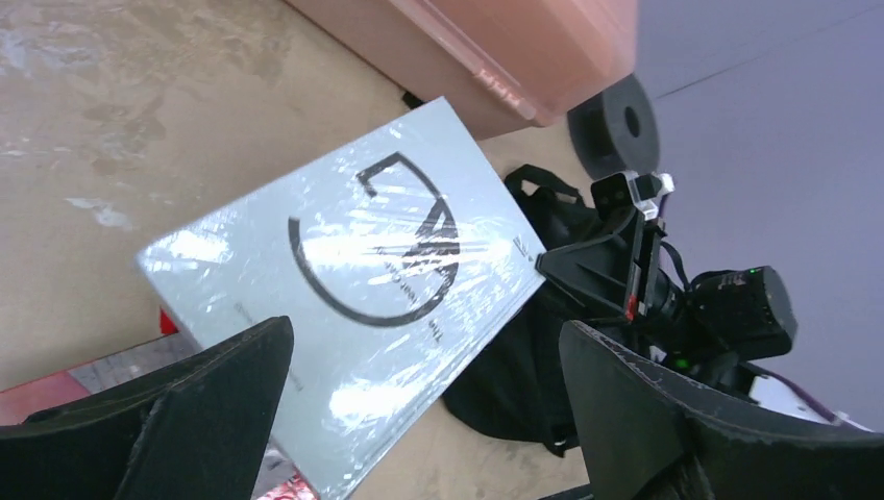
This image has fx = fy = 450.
Looking down the gripper's axis, how far ahead of the tips is the bag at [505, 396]? No need to be exact. Answer: In the pointing direction, the distance still to close between the jaws and the bag is 11 cm.
Which way should the end effector shift to line up with the bag, left or right? Answer: In the photo, the bag is found to the right of the gripper.
